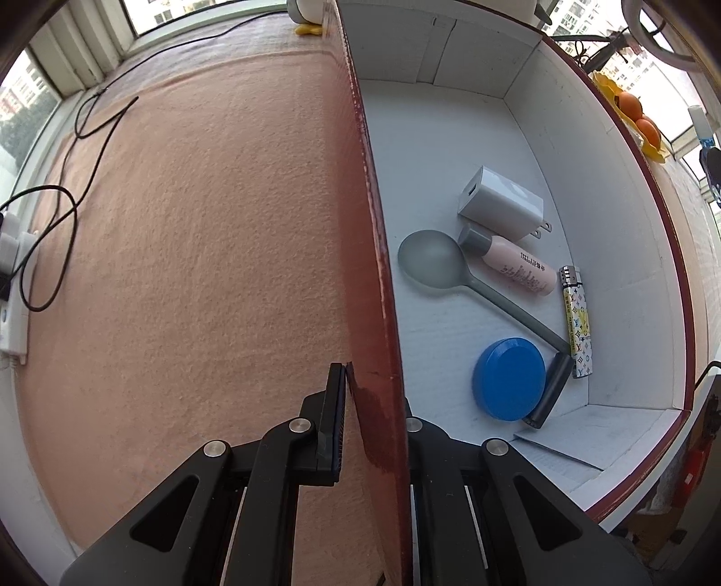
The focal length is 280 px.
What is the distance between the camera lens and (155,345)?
13.6 centimetres

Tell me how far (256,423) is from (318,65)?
29.7 centimetres

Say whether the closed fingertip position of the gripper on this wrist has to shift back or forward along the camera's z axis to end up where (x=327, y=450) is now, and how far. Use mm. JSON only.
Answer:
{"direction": "back", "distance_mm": 61}

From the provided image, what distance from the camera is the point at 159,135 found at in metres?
0.165

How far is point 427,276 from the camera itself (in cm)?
15.5

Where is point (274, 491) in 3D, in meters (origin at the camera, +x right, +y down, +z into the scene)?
(-0.019, 0.045, 0.052)

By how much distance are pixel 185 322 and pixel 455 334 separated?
0.520ft

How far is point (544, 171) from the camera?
0.184 meters

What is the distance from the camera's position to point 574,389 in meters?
0.153

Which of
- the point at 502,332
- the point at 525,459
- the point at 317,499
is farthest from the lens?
the point at 502,332

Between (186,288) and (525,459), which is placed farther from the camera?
(186,288)

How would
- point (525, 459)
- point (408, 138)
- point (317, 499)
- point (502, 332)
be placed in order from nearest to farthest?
point (525, 459) → point (317, 499) → point (502, 332) → point (408, 138)

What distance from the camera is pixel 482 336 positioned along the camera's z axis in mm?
153

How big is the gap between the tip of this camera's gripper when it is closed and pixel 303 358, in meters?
0.030

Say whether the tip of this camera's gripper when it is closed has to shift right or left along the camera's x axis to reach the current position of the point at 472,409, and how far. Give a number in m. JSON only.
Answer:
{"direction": "right", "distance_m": 0.070}

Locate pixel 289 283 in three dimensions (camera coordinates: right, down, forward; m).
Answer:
(-0.037, -0.009, 0.151)

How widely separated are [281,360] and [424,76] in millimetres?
263

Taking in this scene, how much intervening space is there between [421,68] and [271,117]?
14.0 cm

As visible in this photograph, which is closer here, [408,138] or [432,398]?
[432,398]

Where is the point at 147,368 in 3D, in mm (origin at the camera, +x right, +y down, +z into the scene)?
(-129, 42, 133)

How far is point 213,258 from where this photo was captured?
15.0 centimetres

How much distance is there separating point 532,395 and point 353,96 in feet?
0.568

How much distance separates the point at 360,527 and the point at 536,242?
0.227 metres

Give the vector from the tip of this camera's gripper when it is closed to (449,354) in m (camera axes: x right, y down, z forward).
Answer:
(0.054, -0.004, 0.019)

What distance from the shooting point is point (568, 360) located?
142mm

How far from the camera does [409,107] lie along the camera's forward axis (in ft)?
0.610

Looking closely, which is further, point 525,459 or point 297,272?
point 297,272
